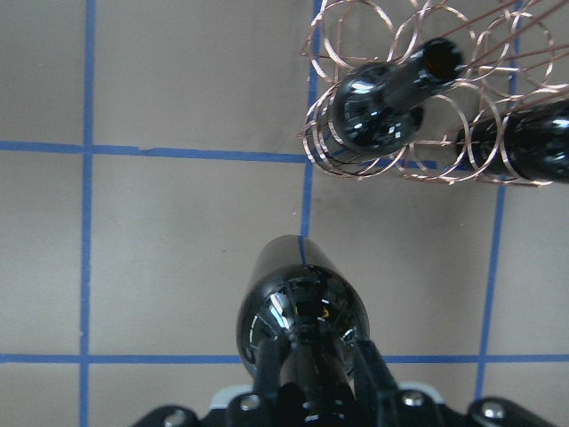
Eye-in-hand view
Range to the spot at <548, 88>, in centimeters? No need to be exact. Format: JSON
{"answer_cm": 48}
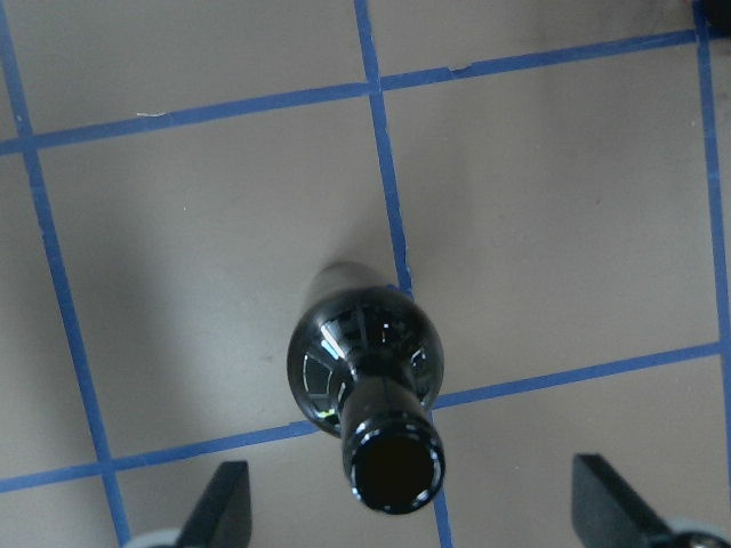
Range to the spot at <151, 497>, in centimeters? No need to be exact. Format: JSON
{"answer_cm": 39}
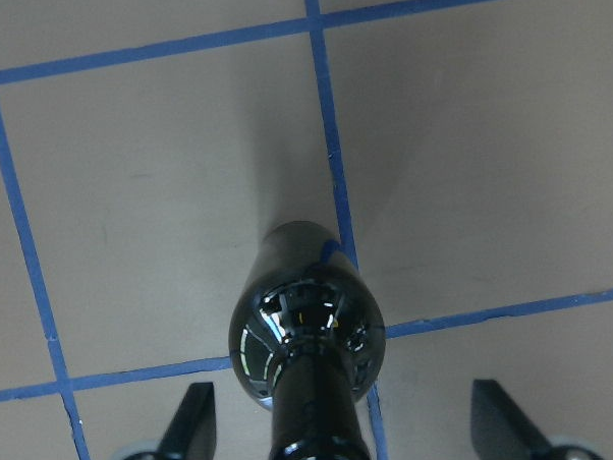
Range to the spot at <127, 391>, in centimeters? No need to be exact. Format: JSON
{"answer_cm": 38}
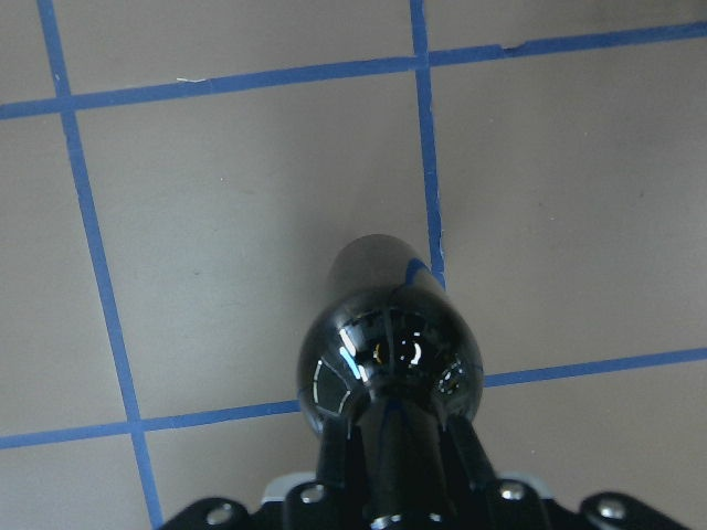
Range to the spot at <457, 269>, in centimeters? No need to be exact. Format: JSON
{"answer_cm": 38}
